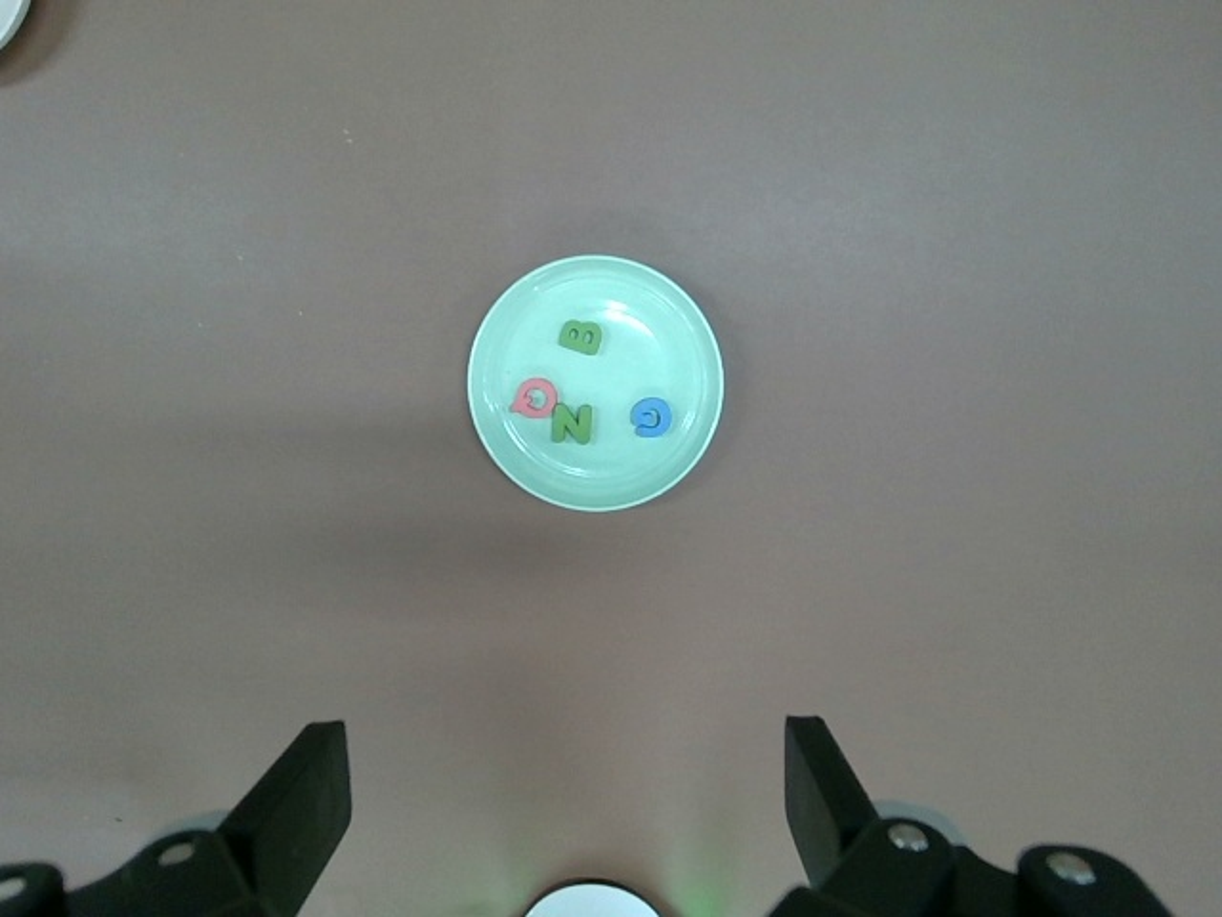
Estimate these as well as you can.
Prompt: Would the mint green plate at (596, 383) go between two walls 82 millimeters apart? Return JSON.
Response: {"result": false}

